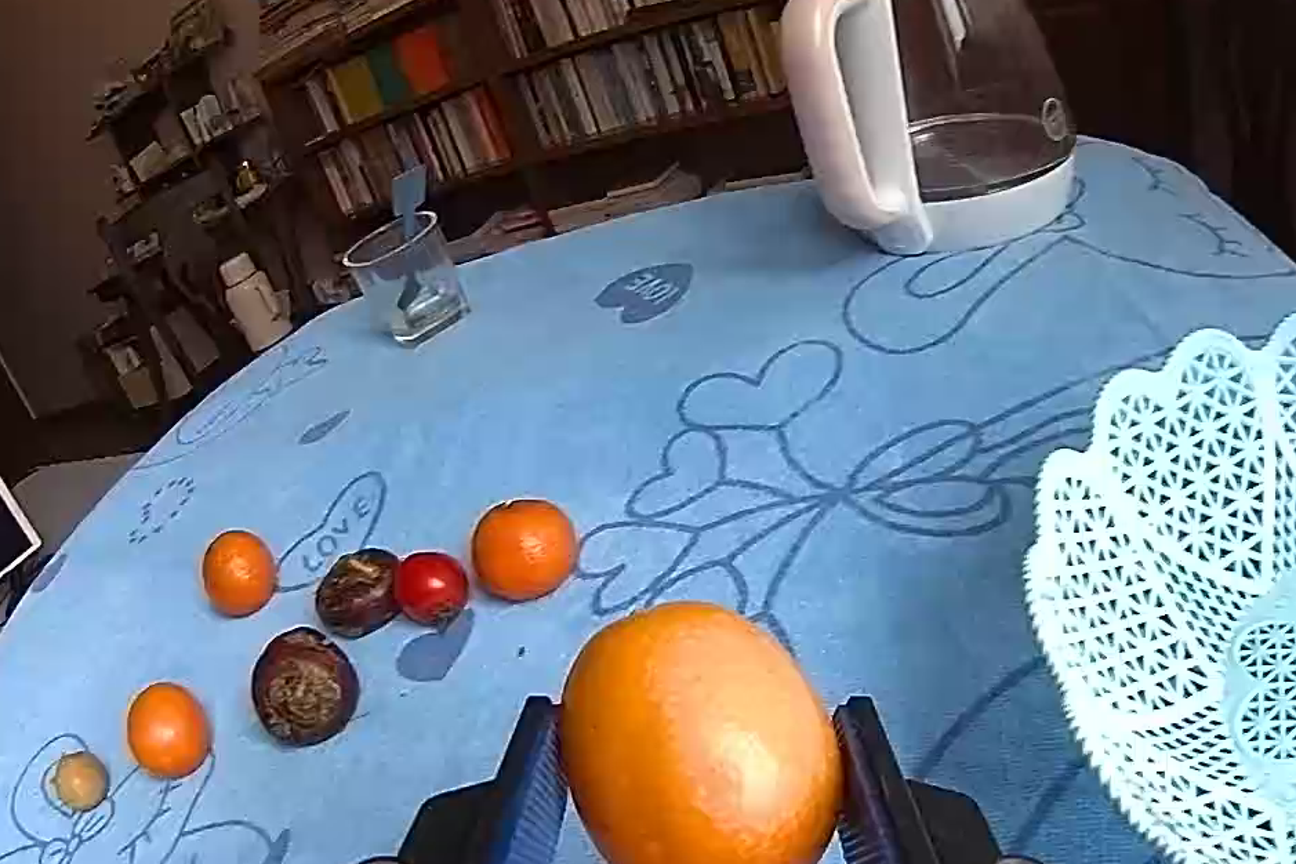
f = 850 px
Query: If every pixel's x is replaced by the image width minus x, which side of the small orange at (521, 543) does the small brown fruit at (305, 686) land on, right or left?
A: right B: left
Result: A
Query: Suppose this photo were printed on window glass so it reads correctly from indoors. Seen from indoors, is the small brown fruit at (305, 686) to the left or right of the small orange at (521, 543)?
A: left B: right
Result: A
